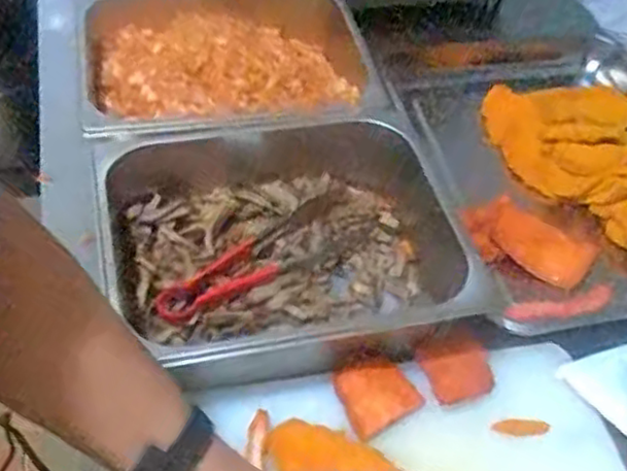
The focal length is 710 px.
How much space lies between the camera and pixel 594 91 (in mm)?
948

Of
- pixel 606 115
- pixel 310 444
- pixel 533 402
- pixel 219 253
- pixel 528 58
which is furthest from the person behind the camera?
pixel 528 58

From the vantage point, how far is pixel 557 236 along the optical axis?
0.763 m

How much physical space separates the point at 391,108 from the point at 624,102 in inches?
12.48

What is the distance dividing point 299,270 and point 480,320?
17.9 centimetres

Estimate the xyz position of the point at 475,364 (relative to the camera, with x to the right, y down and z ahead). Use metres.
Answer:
(0.147, 0.118, 0.649)

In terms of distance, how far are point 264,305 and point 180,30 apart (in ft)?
1.361

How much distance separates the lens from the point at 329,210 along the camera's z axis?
0.769m

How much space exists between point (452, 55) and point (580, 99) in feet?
0.736

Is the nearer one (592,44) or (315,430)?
(315,430)

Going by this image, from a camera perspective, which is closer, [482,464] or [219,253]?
[482,464]

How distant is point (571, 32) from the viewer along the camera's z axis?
0.978 meters

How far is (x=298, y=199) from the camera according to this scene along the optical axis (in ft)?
2.499

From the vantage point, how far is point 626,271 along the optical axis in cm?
77.9

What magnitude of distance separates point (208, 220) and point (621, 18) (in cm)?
156.0

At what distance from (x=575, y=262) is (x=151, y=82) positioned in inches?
19.79

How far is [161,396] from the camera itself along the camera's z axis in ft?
1.368

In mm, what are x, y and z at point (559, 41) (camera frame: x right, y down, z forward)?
(329, -258, 991)

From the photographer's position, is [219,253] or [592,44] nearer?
[219,253]

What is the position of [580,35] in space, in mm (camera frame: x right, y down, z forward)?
(352, -263, 980)

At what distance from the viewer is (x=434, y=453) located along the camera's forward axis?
1.940ft

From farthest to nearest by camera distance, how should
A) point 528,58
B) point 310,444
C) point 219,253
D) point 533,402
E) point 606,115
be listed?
point 528,58, point 606,115, point 219,253, point 533,402, point 310,444

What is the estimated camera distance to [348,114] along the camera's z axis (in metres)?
0.756
